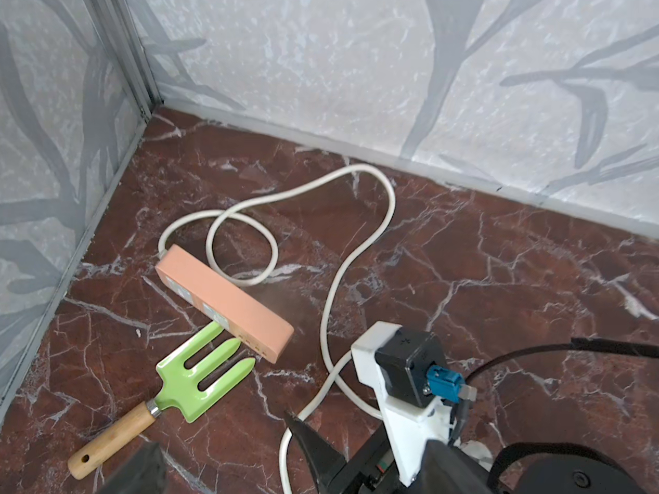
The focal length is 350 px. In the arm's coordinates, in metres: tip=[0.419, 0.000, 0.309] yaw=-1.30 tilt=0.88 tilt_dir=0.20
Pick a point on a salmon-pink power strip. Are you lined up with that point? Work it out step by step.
Salmon-pink power strip: pixel (264, 331)
Going straight down, the gripper lands at: (271, 432)
Gap right in the image ≈ -0.010 m
Gap up in the image ≈ 0.087 m
Image right, in the arm's axes = (cos(yaw), sin(yaw)) = (cos(-1.30), sin(-1.30)) = (0.267, -0.964)
Image up, in the arm's axes = (-sin(yaw), cos(yaw)) = (0.964, 0.267)
Move = gap right × image right + gap up × image up = -0.010 × (0.267, -0.964) + 0.087 × (0.964, 0.267) = (0.081, 0.033) m
Target = tip + move = (0.419, 0.000) + (0.081, 0.033) = (0.500, 0.033) m
Distance to move = √(0.081² + 0.033²) = 0.087 m
Lined up (within 0.02 m)? 0.087 ≥ 0.02, so no
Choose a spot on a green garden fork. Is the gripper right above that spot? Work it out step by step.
Green garden fork: pixel (181, 394)
Going straight down, the gripper lands at: (271, 432)
Gap right in the image ≈ -0.095 m
Gap up in the image ≈ 0.035 m
Image right, in the arm's axes = (cos(yaw), sin(yaw)) = (cos(-1.30), sin(-1.30)) = (0.267, -0.964)
Image up, in the arm's axes = (-sin(yaw), cos(yaw)) = (0.964, 0.267)
Move = gap right × image right + gap up × image up = -0.095 × (0.267, -0.964) + 0.035 × (0.964, 0.267) = (0.008, 0.101) m
Target = tip + move = (0.419, 0.000) + (0.008, 0.101) = (0.427, 0.101) m
Distance to move = √(0.008² + 0.101²) = 0.101 m
Lined up (within 0.02 m)? 0.101 ≥ 0.02, so no
